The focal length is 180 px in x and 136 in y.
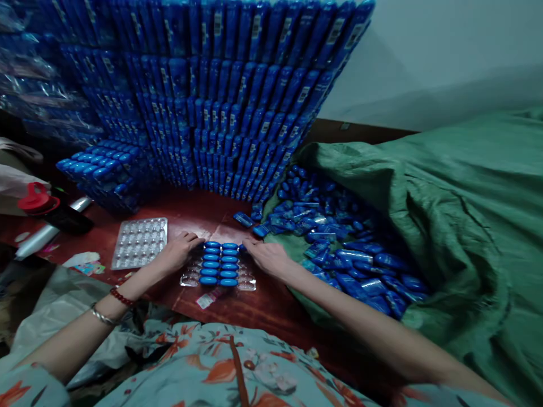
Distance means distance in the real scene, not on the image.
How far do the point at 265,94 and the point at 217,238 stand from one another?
431 millimetres

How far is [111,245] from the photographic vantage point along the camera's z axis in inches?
14.87

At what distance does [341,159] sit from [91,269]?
719mm

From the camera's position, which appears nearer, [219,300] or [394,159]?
[219,300]

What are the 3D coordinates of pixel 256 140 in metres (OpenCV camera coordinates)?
(-0.035, -0.176, 0.381)

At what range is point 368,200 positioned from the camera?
1.761 ft

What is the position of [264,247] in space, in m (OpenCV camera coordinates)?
(-0.018, 0.120, 0.375)

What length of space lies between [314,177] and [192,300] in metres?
0.540

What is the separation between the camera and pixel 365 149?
1.665 feet

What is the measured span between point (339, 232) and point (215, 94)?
1.680 feet

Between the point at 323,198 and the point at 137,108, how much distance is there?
58.4cm

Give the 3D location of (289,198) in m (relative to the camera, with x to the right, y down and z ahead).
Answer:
(0.048, -0.022, 0.604)

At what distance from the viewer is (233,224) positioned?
52.2cm

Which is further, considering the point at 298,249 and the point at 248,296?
the point at 298,249

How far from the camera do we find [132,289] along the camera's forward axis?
25.3 cm

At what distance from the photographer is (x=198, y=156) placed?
1.468ft

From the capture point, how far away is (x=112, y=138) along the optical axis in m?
0.378

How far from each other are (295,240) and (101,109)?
64.9 centimetres

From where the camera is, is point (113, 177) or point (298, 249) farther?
point (298, 249)

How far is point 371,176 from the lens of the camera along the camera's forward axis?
18.94 inches

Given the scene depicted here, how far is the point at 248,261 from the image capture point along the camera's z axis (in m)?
0.447
